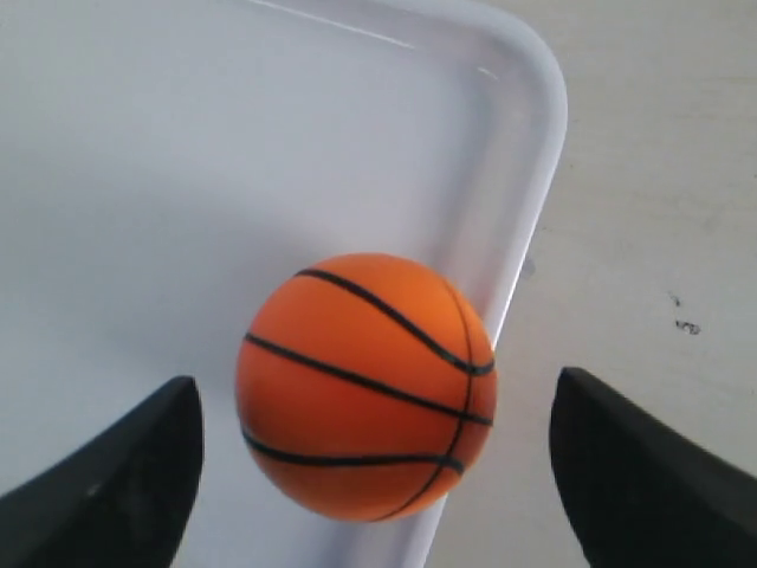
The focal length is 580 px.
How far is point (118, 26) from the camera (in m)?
0.18
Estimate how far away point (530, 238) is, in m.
0.16
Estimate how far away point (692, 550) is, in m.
0.07
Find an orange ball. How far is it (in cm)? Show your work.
Location: (367, 375)
Opposite edges: (366, 253), (366, 521)
Size in the image = 521 − 253 = 268 px
Real size ≈ 5.4 cm
Distance = focal length × real size ÷ size in the image = 580 × 5.4 ÷ 268 = 11.7 cm
